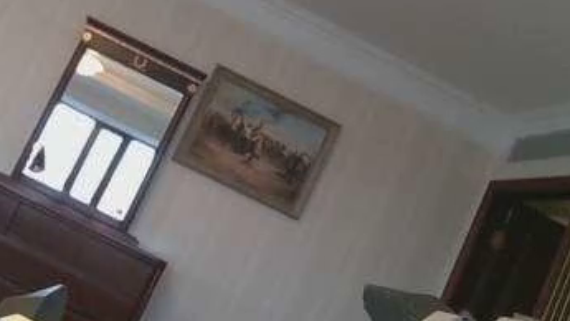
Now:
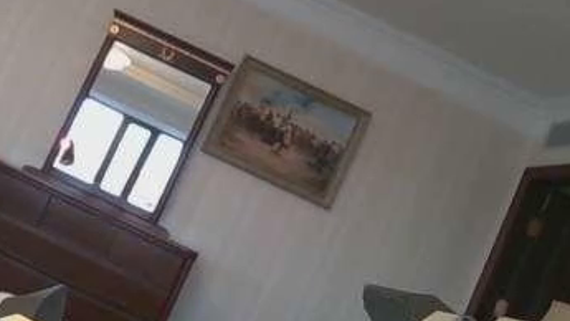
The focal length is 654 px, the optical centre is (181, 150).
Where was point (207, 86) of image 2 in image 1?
[179, 95]
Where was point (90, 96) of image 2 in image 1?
[61, 102]
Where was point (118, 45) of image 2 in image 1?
[90, 52]
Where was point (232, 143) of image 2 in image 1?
[203, 152]
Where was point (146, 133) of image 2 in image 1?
[117, 140]
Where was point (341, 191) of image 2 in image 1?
[309, 201]
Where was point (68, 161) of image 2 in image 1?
[38, 168]
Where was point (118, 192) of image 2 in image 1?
[87, 200]
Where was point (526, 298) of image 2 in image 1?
[488, 310]
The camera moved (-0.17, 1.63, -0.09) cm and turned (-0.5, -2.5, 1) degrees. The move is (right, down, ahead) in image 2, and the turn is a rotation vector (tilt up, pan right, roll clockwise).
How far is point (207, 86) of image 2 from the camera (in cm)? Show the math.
Match in image 1: (179, 95)
Lens distortion: small
With the camera's turn undone = (179, 95) rotated by (0.5, 2.5, -1) degrees = (207, 89)
Parallax in y = 89 - 86 = 3 px, too small to triangulate
Depth by eye ≈ 365.7 cm
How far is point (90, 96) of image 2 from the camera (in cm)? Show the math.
Match in image 1: (61, 102)
Lens distortion: small
With the camera's turn undone = (61, 102) rotated by (0.5, 2.5, -1) degrees = (89, 98)
Parallax in y = 98 - 96 = 2 px, too small to triangulate
Depth by eye ≈ 361.3 cm
